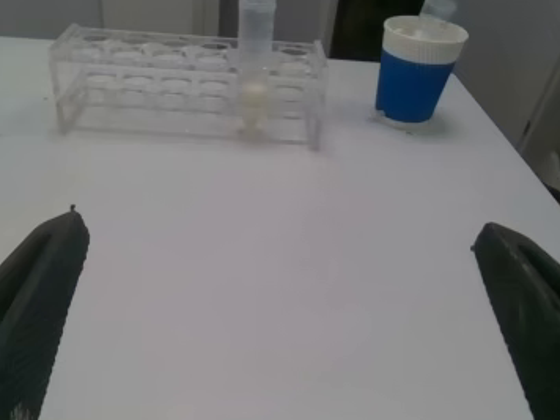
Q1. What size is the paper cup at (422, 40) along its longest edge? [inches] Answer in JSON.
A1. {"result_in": 3.9}

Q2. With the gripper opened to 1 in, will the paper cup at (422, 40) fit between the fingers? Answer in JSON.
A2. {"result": false}

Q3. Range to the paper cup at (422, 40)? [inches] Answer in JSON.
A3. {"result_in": 17.8}

